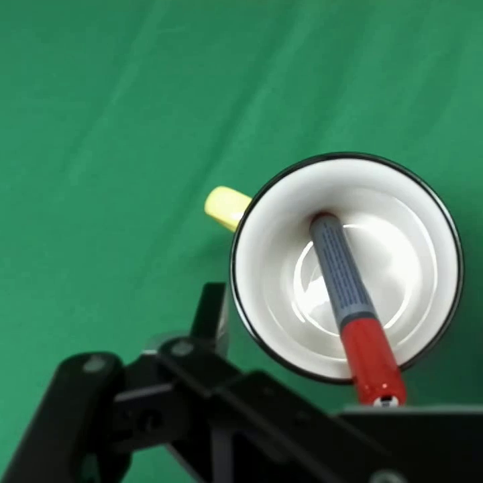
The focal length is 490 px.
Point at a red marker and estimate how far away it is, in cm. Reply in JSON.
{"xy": [372, 356], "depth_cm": 16.8}
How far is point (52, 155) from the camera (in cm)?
34.3
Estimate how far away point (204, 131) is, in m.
0.32
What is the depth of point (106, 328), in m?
0.31
